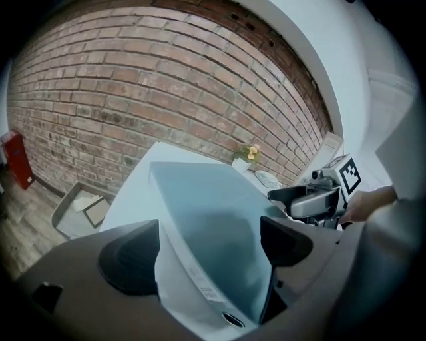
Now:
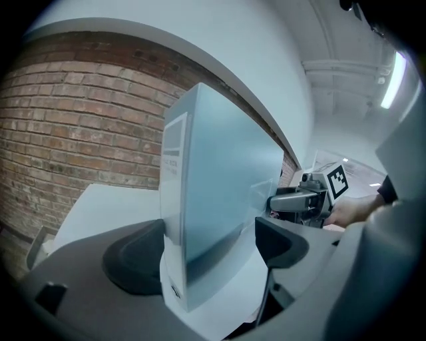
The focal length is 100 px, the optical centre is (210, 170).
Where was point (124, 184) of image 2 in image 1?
[197, 150]
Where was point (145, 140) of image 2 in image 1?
[234, 107]
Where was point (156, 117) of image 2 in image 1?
[249, 86]
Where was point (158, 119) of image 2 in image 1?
[251, 89]
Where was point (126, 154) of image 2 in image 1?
[209, 116]
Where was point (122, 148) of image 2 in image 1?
[207, 109]
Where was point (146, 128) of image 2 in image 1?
[238, 94]
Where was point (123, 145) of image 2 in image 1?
[209, 106]
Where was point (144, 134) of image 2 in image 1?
[235, 100]
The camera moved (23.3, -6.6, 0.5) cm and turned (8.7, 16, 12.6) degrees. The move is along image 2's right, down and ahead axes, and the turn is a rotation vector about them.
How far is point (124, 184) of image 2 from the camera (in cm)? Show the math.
Match in image 1: (197, 150)
Lens distortion: too large to triangulate
Depth by eye: about 40.4 cm
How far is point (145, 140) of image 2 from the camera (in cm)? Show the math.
Match in image 1: (234, 107)
Lens distortion: too large to triangulate
Depth by eye: about 40.2 cm
